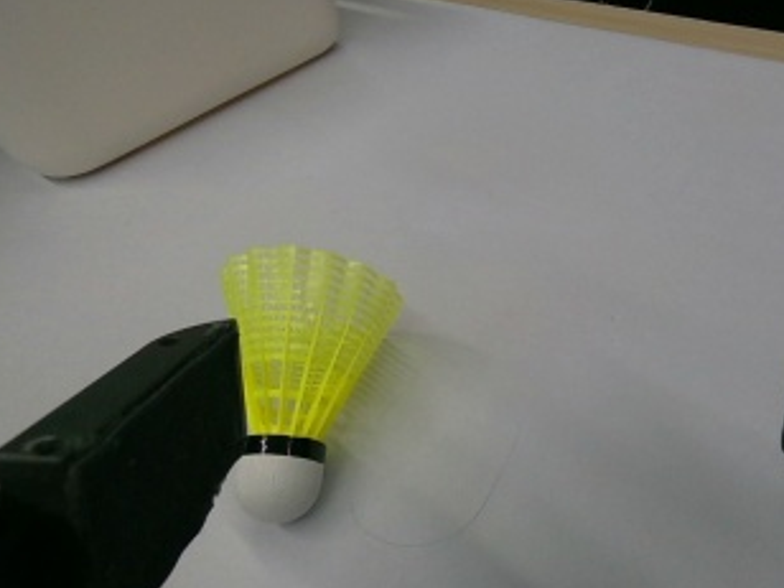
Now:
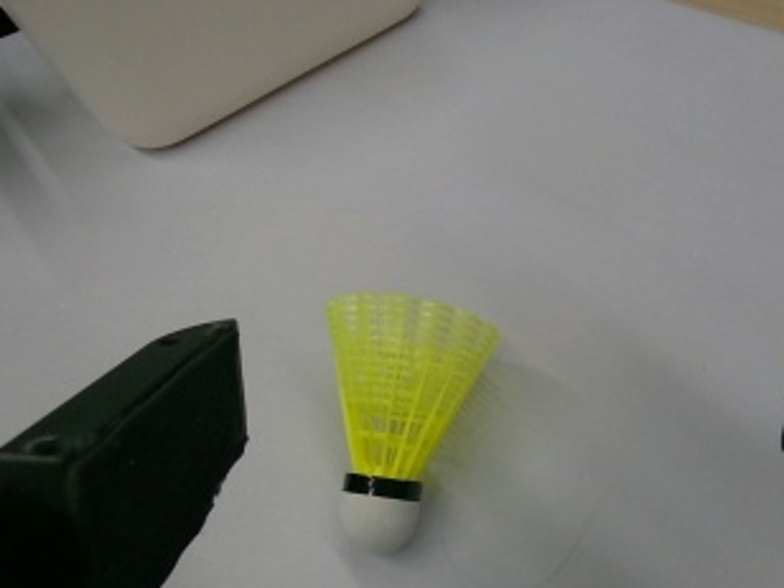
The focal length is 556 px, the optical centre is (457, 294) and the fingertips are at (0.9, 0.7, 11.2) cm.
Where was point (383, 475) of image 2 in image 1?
[280, 434]
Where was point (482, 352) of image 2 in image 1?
[381, 308]
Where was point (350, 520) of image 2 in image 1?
[244, 482]
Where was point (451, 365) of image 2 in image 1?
[347, 316]
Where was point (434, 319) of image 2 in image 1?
[324, 269]
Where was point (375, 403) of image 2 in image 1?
[269, 359]
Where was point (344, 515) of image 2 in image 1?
[239, 478]
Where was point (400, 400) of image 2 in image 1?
[294, 354]
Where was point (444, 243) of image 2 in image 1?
[356, 232]
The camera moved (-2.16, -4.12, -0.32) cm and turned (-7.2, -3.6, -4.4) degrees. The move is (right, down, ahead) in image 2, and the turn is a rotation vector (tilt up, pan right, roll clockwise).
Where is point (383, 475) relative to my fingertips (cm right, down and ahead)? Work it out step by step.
Same point in image 1: (280, 434)
Lens distortion: small
Without the rotation = (280, 434) rotated by (7.2, 3.6, 4.4) degrees = (314, 348)
Shift in y = 348 − 475 = -127 px
Pixels from centre = 348 − 294 = 54 px
Depth = (focal length × move down − pixels from centre × move ahead) ÷ shift = (556 × (-4.12) − 54 × (-0.32)) ÷ (-127) = (-2290.72 − (-17.28)) ÷ (-127) = -2273.44 ÷ (-127) = 17.9 cm
Right of the camera = (x − centre x) × depth ÷ focal length = (383 − 457) × 17.9 ÷ 556 = -2.4 cm
Down from the camera = (y − centre y) × depth ÷ focal length = (475 − 294) × 17.9 ÷ 556 = 5.8 cm
From the fingertips = (right, down, depth) − fingertips = (-2.4, 5.8, 17.9) − (0.9, 0.7, 11.2) = (-3.3, 5.1, 6.7) cm
Would closing now pinch that exact spot? no
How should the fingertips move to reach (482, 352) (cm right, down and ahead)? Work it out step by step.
Same point in image 1: (381, 308)
Lens distortion: small
Without the rotation = (381, 308) rotated by (7.2, 3.6, 4.4) degrees = (418, 234)
Shift in y = 234 − 352 = -118 px
Pixels from centre = 234 − 294 = -60 px
Depth = (focal length × move down − pixels from centre × move ahead) ÷ shift = (556 × (-4.12) − (-60) × (-0.32)) ÷ (-118) = (-2290.72 − 19.2) ÷ (-118) = -2309.92 ÷ (-118) = 19.6 cm
Right of the camera = (x − centre x) × depth ÷ focal length = (482 − 457) × 19.6 ÷ 556 = 0.9 cm
Down from the camera = (y − centre y) × depth ÷ focal length = (352 − 294) × 19.6 ÷ 556 = 2.0 cm
From the fingertips = (right, down, depth) − fingertips = (0.9, 2.0, 19.6) − (0.9, 0.7, 11.2) = (0.0, 1.3, 8.4) cm
Would closing now pinch that exact spot? no
